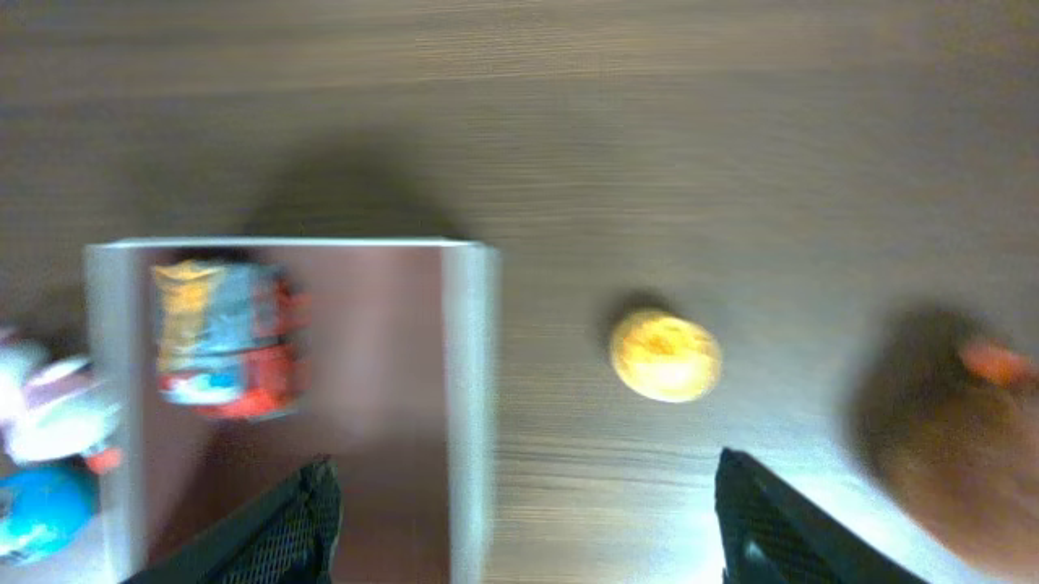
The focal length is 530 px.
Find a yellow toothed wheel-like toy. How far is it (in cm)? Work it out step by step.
Position in the image: (666, 354)
Edge pixels: (650, 396), (679, 318)
Size in pixels = sqrt((679 - 650)^2 + (396 - 318)^2) = 83 px
Real size: about 5.1 cm
Depth = focal length * real size / size in pixels = 530 * 5.1 / 83 = 32.6 cm
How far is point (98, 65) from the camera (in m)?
0.366
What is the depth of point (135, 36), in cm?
36.3
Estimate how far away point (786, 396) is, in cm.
34.2
